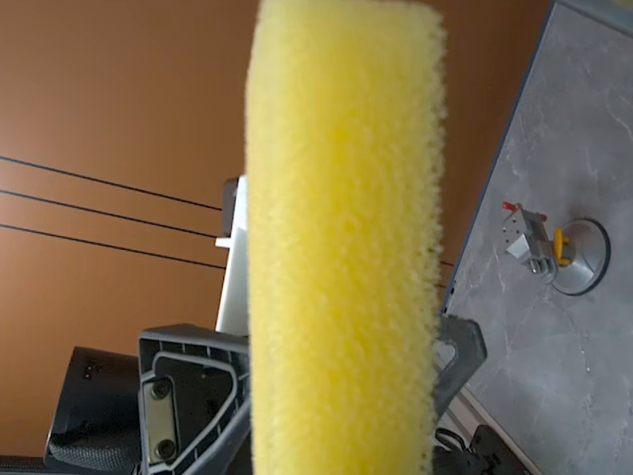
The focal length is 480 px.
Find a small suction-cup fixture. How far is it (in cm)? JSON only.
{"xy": [566, 250], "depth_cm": 47.9}
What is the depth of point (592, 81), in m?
0.52
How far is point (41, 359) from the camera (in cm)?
61.5
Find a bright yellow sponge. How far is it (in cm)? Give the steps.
Location: (343, 261)
Endpoints: (251, 343), (434, 348)
Apparent span = √((434 − 251)² + (348 − 343)²) = 183 px
Actual span ≈ 3.1 cm
Depth = focal length × actual span ÷ apparent span = 480 × 3.1 ÷ 183 = 8.1 cm
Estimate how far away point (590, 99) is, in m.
0.52
